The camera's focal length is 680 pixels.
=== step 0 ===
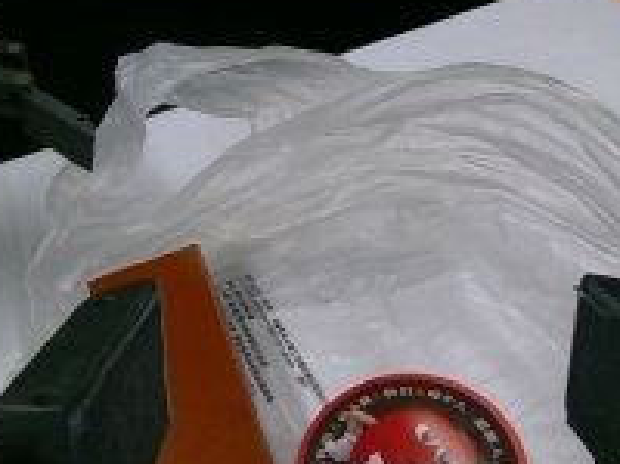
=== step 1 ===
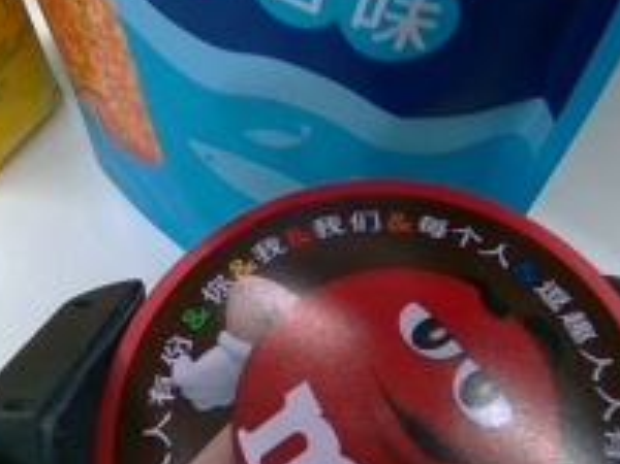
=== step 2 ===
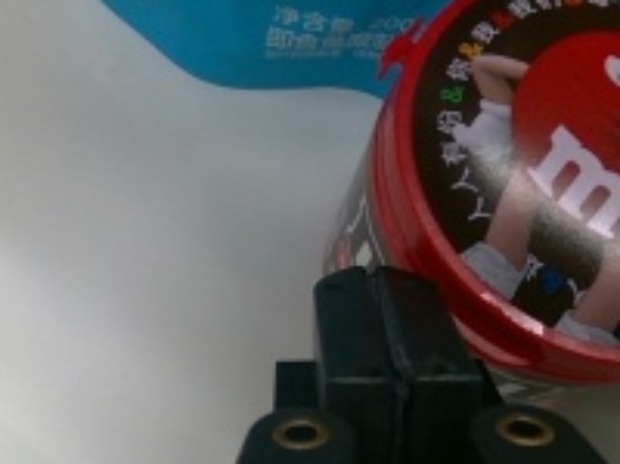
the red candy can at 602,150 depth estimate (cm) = 10.8
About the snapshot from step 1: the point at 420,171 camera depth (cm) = 12.3
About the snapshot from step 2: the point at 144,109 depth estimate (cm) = 17.7
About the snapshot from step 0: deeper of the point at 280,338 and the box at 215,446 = point at 280,338
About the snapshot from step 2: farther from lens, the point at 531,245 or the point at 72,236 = point at 72,236
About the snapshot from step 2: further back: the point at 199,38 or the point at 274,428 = point at 199,38
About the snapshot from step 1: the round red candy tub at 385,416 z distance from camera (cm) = 7.3
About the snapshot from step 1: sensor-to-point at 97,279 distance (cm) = 18.3
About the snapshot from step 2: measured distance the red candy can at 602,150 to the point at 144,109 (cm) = 11.4
